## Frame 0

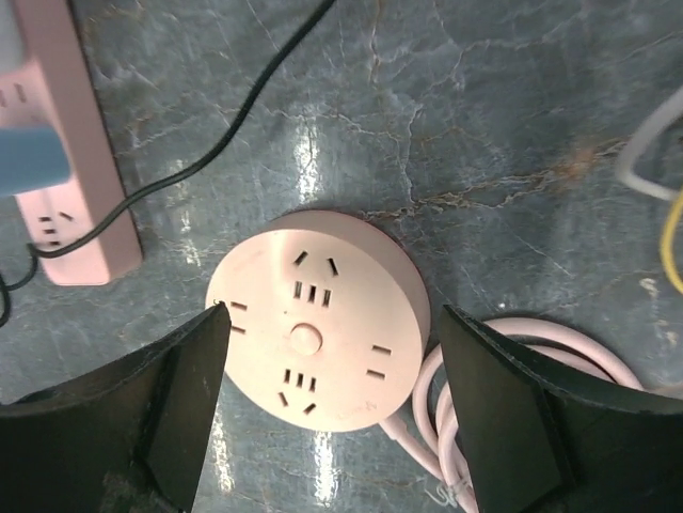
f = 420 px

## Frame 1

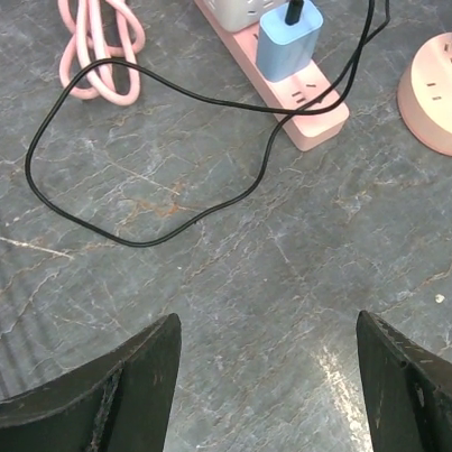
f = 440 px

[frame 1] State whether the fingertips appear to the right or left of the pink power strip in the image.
left

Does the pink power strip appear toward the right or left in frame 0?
left

